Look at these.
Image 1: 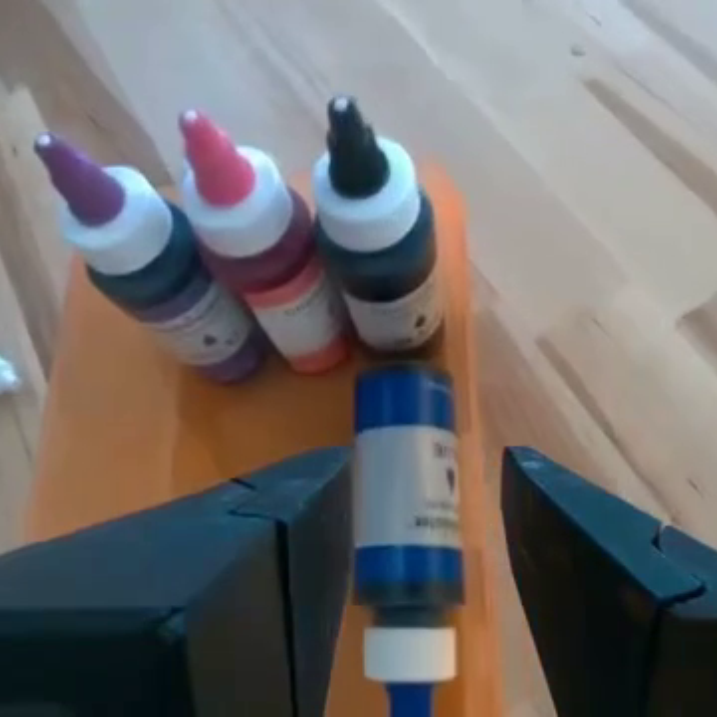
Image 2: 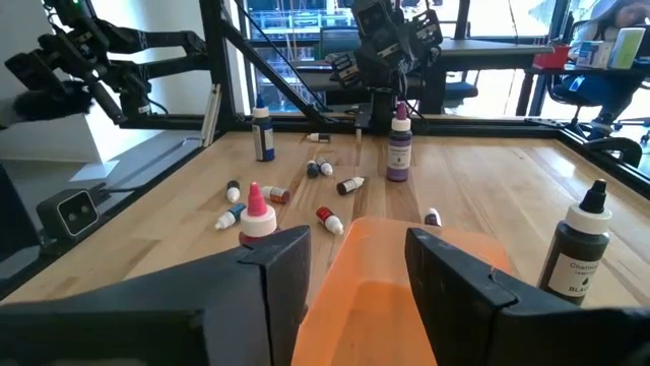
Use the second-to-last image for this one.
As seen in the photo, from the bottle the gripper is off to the right.
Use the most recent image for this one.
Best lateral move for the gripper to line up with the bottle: right.
